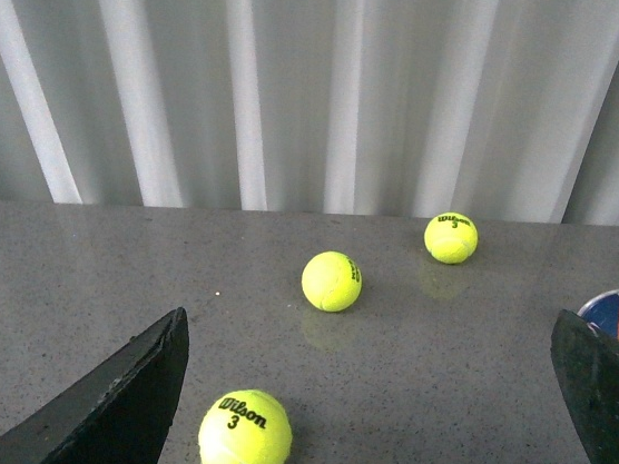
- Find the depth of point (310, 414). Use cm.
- Looks like 38.8 centimeters.
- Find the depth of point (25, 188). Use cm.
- Looks like 73.1 centimeters.
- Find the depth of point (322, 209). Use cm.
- Looks like 71.4 centimeters.
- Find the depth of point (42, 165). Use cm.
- Looks like 67.6 centimeters.
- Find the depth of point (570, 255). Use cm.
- Looks like 62.9 centimeters.
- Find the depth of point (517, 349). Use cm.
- Looks like 46.2 centimeters.
